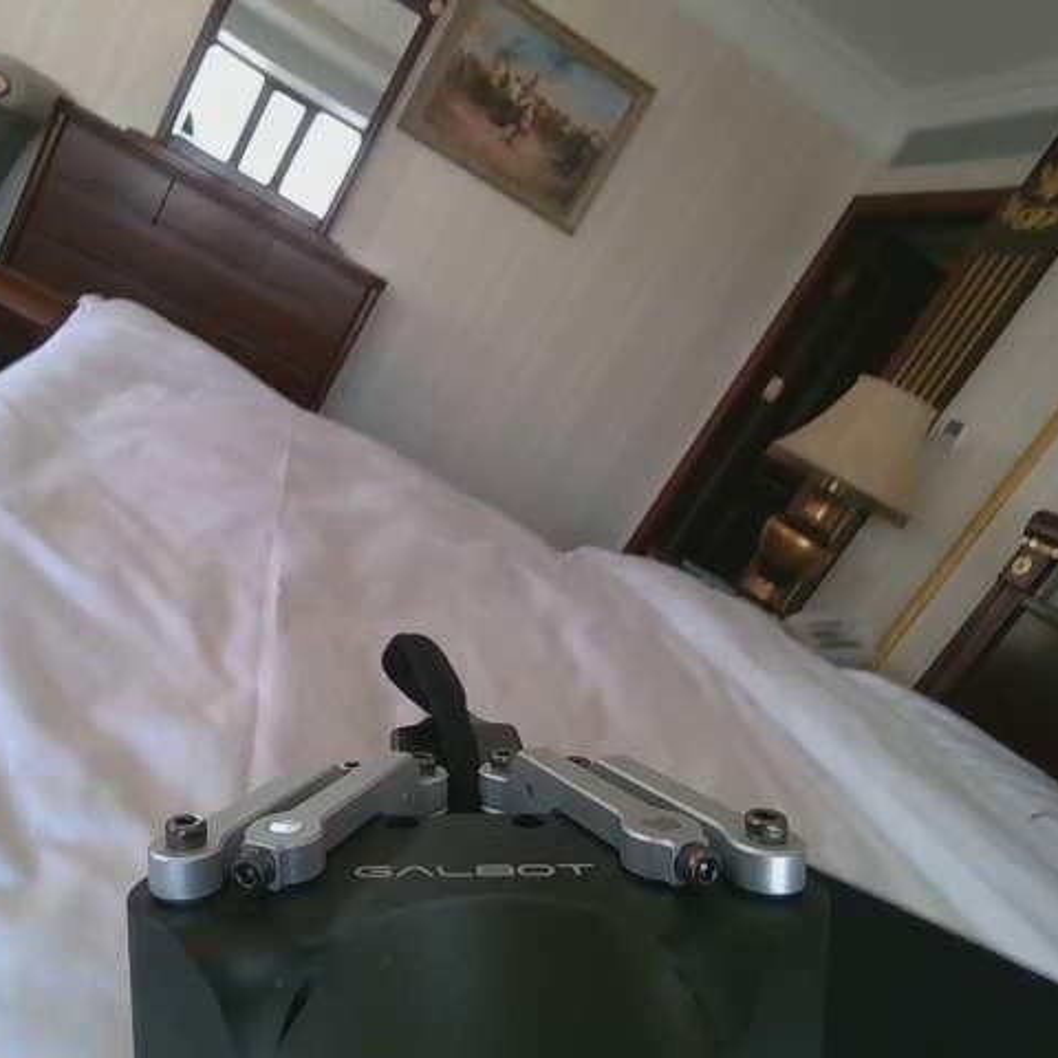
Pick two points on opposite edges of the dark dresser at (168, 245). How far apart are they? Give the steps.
Actual size ≈ 111.9 cm
Edges: (29, 180), (356, 334)
Size in pixels = √((356 − 29)² + (334 − 180)²) = 361 px
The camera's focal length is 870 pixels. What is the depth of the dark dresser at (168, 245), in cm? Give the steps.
Depth = focal length × actual size / size in pixels = 870 × 111.9 / 361 = 269.7 cm
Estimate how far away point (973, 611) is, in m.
2.126
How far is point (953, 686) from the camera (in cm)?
210.3
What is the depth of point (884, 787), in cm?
103.5
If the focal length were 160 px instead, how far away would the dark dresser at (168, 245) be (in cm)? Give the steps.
Depth = focal length × actual size / size in pixels = 160 × 111.9 / 361 = 49.6 cm
